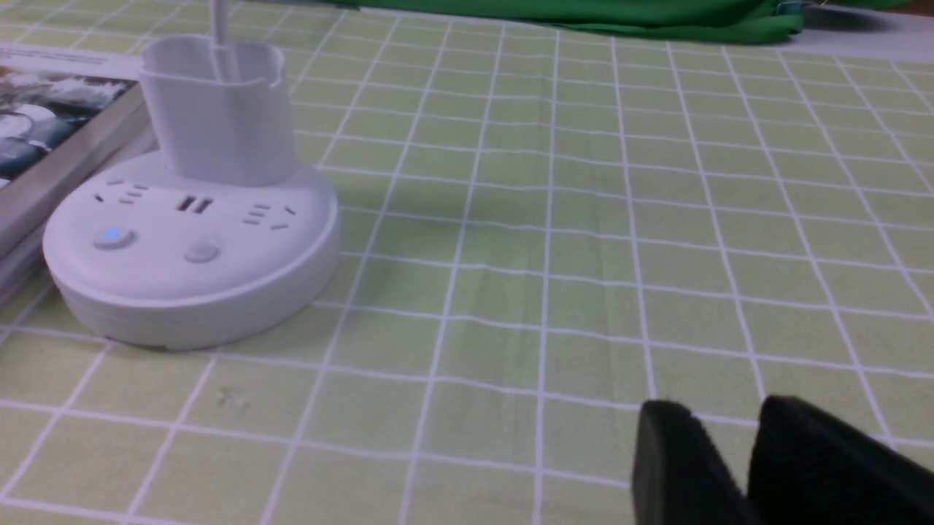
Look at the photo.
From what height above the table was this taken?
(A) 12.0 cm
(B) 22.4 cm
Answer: (B) 22.4 cm
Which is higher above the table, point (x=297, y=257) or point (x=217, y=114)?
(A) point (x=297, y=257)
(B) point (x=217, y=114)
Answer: (B) point (x=217, y=114)
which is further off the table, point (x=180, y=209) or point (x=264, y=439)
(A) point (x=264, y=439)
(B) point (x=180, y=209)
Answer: (B) point (x=180, y=209)
